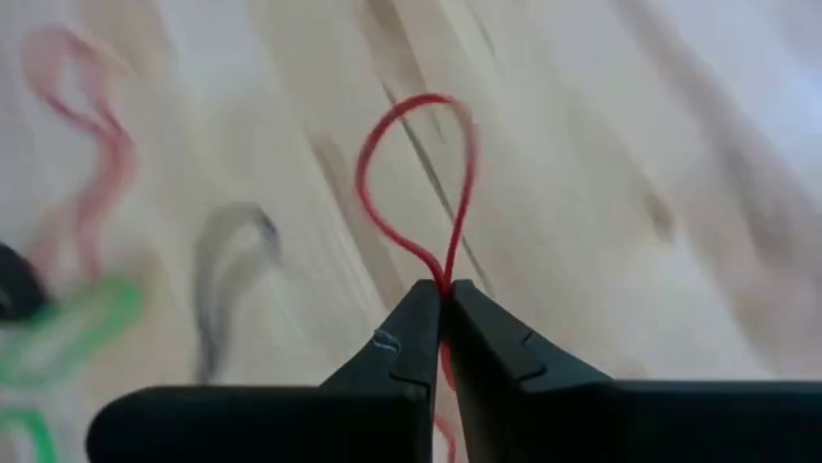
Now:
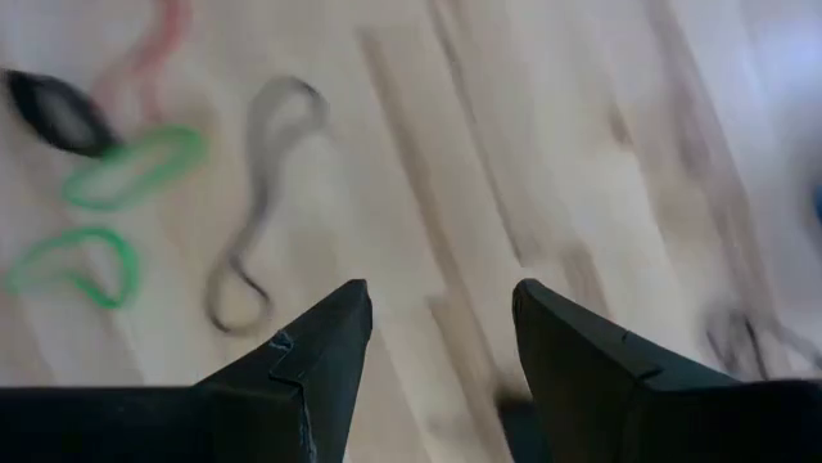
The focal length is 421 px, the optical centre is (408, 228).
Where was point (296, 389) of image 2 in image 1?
on the gripper
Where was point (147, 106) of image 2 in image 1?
[85, 258]
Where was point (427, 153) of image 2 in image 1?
[407, 279]
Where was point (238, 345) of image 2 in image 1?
out of view
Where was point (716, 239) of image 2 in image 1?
out of view
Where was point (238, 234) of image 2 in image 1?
hidden
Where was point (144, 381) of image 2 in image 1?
out of view
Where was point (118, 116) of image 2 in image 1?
[55, 273]
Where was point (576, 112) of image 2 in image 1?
[595, 203]
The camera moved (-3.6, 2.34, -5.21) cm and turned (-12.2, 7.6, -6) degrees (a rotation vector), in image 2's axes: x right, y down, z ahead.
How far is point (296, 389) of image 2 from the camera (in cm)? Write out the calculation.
In image 1: it moves with the camera, so can't triangulate
Estimated depth ≈ 5.7 cm
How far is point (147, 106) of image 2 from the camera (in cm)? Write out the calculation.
In image 1: (85, 258)
Lens distortion: small
With the camera's turn undone = (85, 258) rotated by (12.2, -7.6, 6) degrees = (-18, 124)
Shift in x = -18 - 147 = -165 px
Pixels from centre = -18 - 408 = -426 px
Depth = (focal length × move right - pixels from centre × move ahead) / shift = (421 × (-3.6) - (-426) × (-5.21)) / (-165) = (-1515.6 - 2219.46) / (-165) = -3735.06 / (-165) = 22.6 cm
